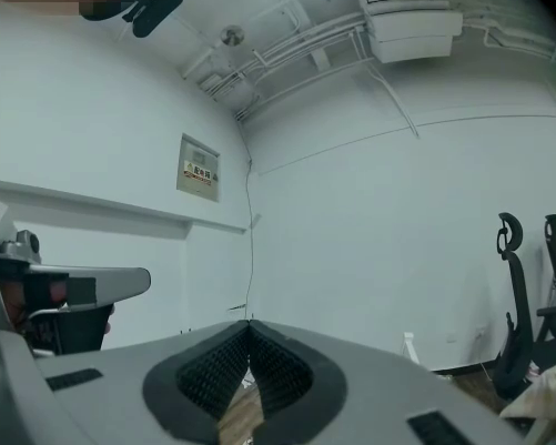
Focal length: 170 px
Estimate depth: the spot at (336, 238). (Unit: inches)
Maybe 53.0 inches.
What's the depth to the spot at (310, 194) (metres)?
Depth: 1.515 metres.
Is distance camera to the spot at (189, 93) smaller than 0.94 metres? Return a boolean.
False
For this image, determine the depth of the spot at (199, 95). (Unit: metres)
1.379 metres.
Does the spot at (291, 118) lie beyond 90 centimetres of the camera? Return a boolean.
True
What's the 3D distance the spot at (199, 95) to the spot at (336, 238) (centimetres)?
That's roughly 186.6 centimetres.
